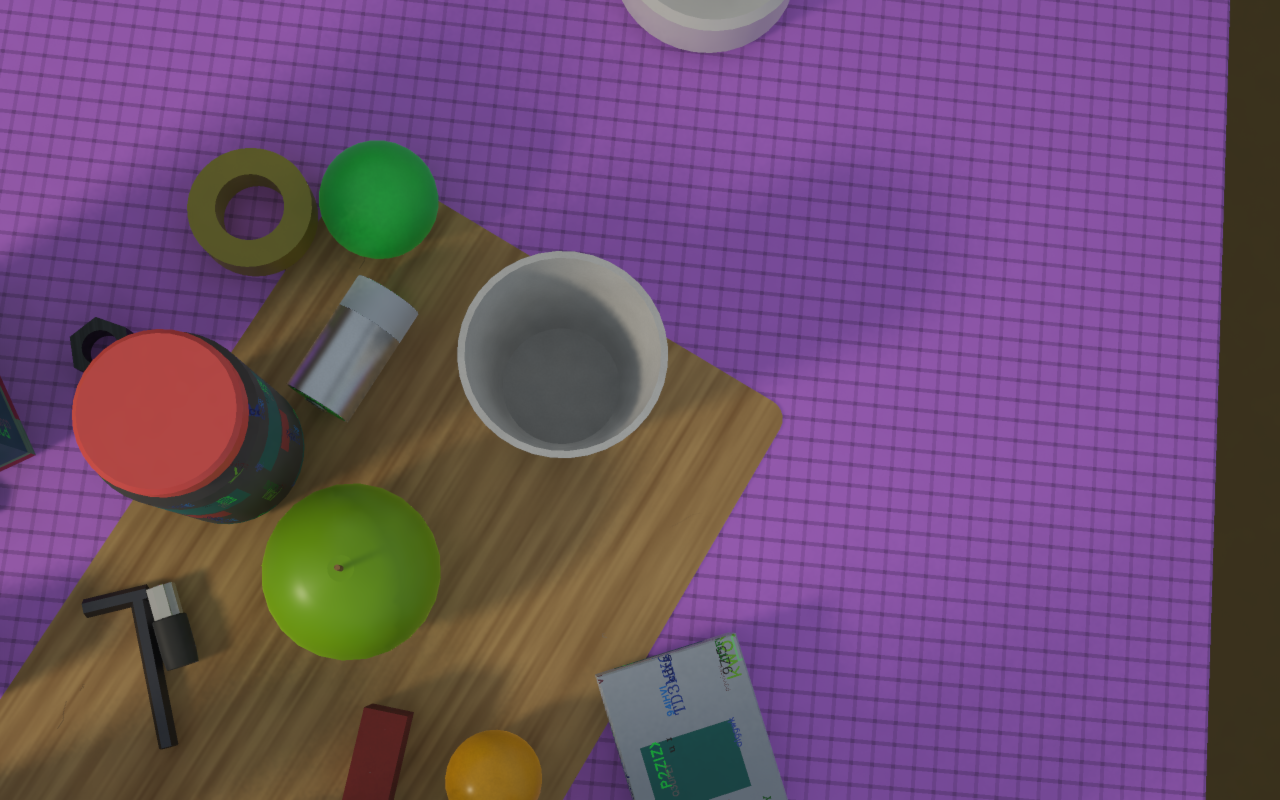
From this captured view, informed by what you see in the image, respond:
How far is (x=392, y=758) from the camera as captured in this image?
0.63 m

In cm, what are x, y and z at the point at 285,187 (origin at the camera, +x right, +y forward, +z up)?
(-16.7, 67.7, 10.0)

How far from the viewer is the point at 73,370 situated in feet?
2.22

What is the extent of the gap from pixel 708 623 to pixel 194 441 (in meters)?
0.26

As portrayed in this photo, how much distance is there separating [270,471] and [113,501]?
0.11 metres

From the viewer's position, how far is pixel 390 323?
0.66 m

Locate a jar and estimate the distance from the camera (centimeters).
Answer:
(187,428), 54.5 centimeters

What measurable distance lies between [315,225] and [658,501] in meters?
0.21

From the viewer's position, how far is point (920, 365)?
0.70 m

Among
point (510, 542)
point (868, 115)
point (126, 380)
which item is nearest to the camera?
point (126, 380)

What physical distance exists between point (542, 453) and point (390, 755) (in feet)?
0.50

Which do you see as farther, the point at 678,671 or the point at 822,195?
the point at 822,195

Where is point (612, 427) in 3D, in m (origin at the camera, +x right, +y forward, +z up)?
(-0.012, 0.647, -0.012)

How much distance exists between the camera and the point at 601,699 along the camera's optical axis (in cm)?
66.9

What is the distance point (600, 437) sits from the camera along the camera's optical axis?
0.64 metres

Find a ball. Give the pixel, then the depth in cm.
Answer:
[378, 199], 64.3 cm

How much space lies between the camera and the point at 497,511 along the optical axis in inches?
26.73

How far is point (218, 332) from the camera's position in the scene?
2.245 ft

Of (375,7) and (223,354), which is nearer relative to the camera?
(223,354)
